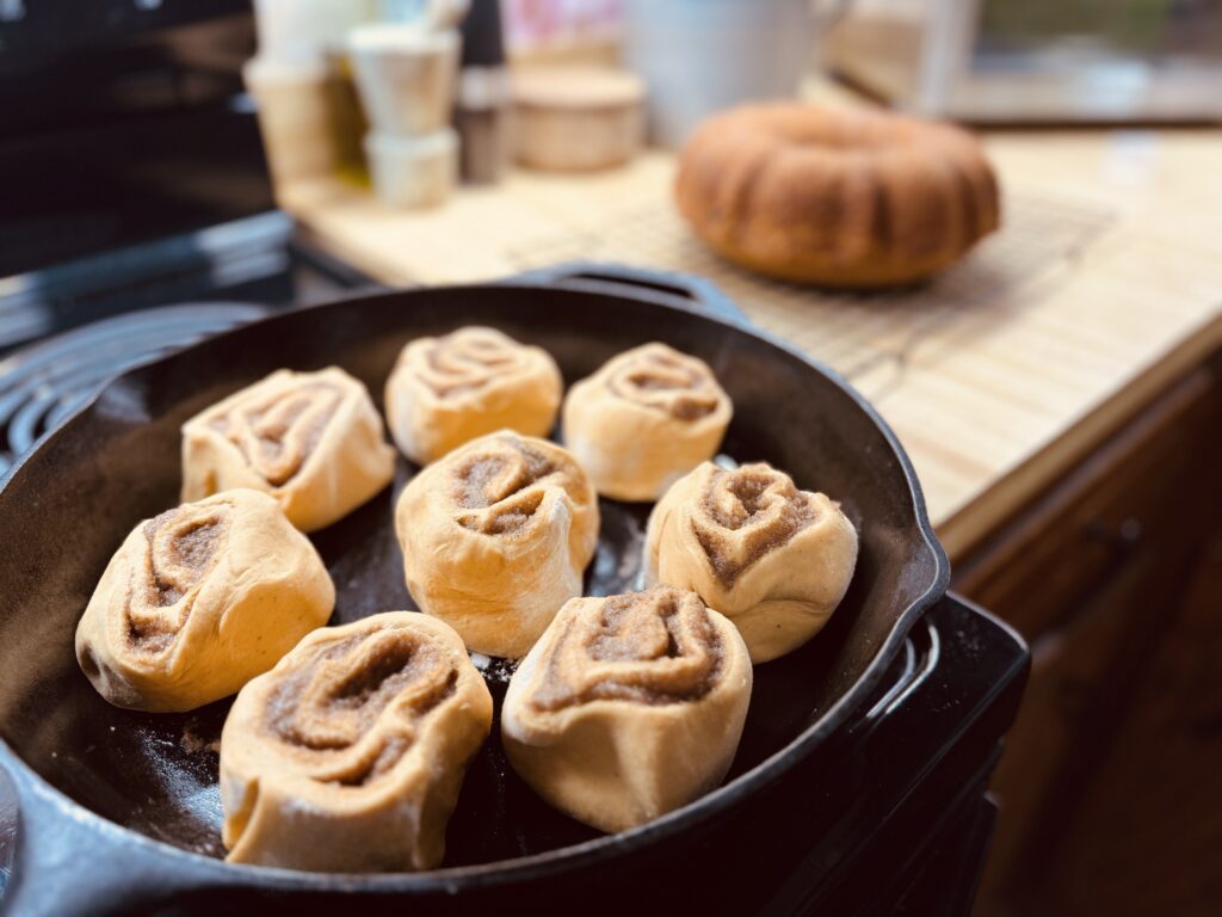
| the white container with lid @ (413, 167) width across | 0.068 m |
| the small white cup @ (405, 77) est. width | 0.079 m |
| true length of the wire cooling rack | 0.412 m |
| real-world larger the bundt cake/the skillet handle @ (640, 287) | the bundt cake |
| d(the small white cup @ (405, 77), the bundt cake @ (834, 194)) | 0.321 m |
